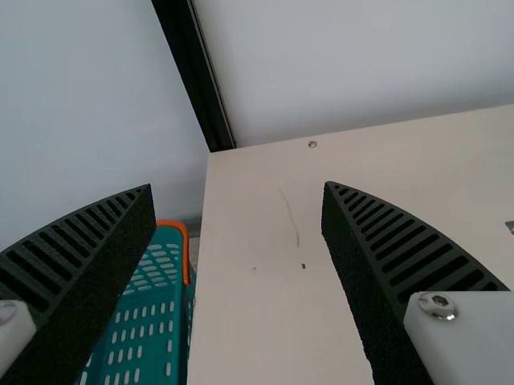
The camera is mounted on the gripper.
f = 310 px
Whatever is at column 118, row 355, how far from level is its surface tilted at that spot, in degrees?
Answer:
1°.
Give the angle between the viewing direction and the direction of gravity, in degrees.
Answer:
41°.
